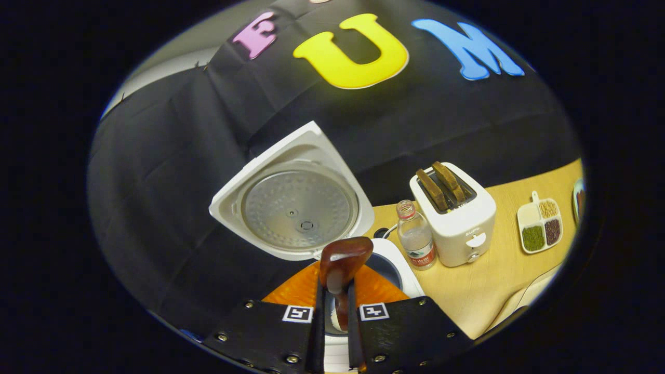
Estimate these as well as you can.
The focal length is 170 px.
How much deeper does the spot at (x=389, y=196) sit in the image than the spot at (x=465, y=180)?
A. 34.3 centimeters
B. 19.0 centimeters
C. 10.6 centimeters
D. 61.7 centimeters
A. 34.3 centimeters

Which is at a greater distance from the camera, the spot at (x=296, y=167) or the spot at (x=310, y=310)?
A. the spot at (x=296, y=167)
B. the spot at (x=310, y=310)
A. the spot at (x=296, y=167)

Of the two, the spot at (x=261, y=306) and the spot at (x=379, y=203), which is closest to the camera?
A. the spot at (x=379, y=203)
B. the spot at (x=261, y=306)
B. the spot at (x=261, y=306)

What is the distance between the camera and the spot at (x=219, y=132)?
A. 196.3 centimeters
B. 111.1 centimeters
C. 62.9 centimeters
C. 62.9 centimeters

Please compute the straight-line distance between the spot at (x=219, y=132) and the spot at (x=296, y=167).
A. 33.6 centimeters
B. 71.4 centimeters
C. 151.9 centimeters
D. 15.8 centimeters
B. 71.4 centimeters

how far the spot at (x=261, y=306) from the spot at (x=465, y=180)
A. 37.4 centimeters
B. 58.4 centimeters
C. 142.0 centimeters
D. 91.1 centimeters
A. 37.4 centimeters

